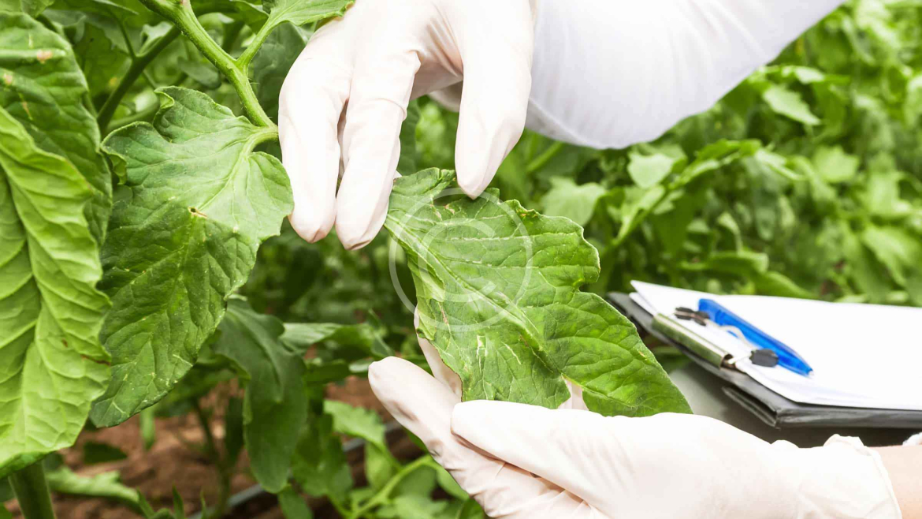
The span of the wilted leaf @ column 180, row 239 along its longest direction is 14 cm.
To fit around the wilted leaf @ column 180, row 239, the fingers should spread 6 cm.
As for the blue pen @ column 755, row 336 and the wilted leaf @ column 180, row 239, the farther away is the blue pen.
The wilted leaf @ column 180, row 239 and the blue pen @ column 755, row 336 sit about 36 cm from each other.
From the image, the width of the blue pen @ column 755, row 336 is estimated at 1 cm.
